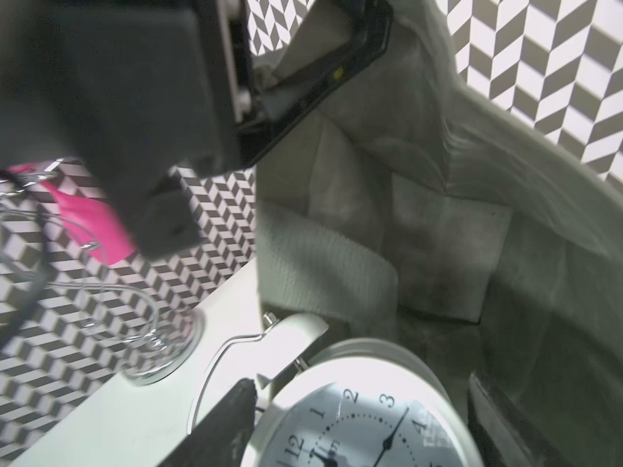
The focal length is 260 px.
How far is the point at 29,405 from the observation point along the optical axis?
0.48m

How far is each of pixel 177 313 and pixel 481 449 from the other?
60.5 centimetres

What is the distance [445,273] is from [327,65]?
0.747ft

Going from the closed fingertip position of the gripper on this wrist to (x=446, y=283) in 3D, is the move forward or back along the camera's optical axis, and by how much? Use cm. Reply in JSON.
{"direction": "forward", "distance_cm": 17.4}

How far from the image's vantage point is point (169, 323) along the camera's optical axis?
1.823ft

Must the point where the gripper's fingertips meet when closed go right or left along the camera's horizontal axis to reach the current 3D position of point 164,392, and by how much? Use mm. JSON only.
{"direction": "left", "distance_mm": 254}

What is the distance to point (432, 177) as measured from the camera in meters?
0.21

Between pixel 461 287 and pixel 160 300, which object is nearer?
pixel 461 287

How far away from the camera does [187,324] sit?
0.55 metres

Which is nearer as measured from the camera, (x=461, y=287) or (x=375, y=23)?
(x=375, y=23)

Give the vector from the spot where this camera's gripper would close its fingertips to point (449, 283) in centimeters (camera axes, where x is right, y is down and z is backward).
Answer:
(13.9, -0.3, -17.2)

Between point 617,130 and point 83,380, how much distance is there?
84.9 centimetres

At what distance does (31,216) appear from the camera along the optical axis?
1.418 ft

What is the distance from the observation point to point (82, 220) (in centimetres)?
45.4

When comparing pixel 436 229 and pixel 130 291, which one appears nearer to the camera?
pixel 436 229

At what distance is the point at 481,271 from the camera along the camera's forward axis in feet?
0.81

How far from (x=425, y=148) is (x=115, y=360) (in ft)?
2.20

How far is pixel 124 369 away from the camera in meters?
0.50

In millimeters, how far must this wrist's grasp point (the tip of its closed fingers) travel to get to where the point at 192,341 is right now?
506

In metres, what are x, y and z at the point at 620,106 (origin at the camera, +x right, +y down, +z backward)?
(0.277, -0.106, -0.213)

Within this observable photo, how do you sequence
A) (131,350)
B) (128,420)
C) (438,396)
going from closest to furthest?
(438,396), (128,420), (131,350)

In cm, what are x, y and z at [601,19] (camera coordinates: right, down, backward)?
(23.9, -16.5, -19.8)

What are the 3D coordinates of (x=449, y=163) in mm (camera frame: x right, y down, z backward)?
(98, -46, -178)

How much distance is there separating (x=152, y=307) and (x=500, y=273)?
24.78 inches

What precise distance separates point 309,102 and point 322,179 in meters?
0.05

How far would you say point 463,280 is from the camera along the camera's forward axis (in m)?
0.26

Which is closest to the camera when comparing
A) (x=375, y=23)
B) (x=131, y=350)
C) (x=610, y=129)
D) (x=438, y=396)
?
(x=438, y=396)
